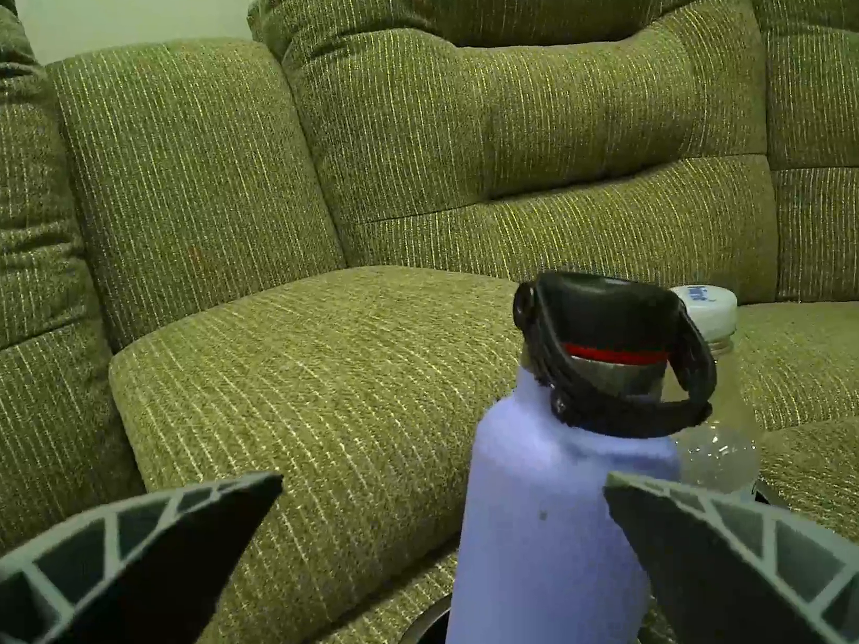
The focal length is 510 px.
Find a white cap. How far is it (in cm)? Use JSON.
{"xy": [710, 305], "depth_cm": 21.2}
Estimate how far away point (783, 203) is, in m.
0.716
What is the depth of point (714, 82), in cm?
65.1
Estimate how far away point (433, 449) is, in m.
0.257
